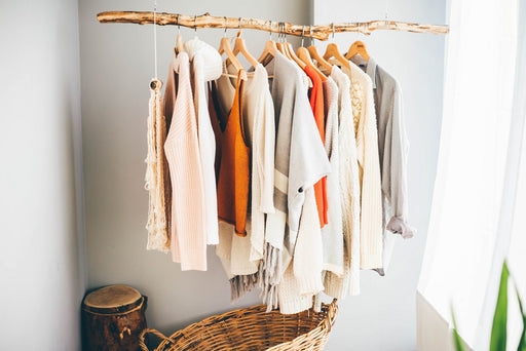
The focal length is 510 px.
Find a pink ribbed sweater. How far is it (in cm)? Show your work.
Pixel: (185, 171)
Edges: (179, 54), (191, 268)
Size in the image = sqrt((191 - 179)^2 + (268 - 54)^2) = 214 px
True size ≈ 59.4 cm
Distance from the camera = focal length * true size / size in the image = 510 * 59.4 / 214 = 141.6 cm
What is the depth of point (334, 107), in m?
1.522
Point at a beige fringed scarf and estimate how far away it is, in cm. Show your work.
Pixel: (157, 173)
Edges: (155, 79), (159, 249)
Size in the image = sqrt((159 - 155)^2 + (249 - 79)^2) = 170 px
True size ≈ 49.2 cm
Distance from the camera = focal length * true size / size in the image = 510 * 49.2 / 170 = 147.6 cm
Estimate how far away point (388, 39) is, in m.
2.040
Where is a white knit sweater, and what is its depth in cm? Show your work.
Pixel: (347, 192)
Edges: (339, 69), (345, 295)
Size in the image = sqrt((345 - 339)^2 + (295 - 69)^2) = 226 px
True size ≈ 69.9 cm
Distance from the camera = focal length * true size / size in the image = 510 * 69.9 / 226 = 157.7 cm
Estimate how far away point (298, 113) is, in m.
1.447
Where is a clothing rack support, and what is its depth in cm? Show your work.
Pixel: (263, 24)
Edges: (97, 17), (448, 30)
Size in the image = sqrt((448 - 97)^2 + (30 - 17)^2) = 351 px
True size ≈ 110.7 cm
Distance from the camera = focal length * true size / size in the image = 510 * 110.7 / 351 = 160.8 cm
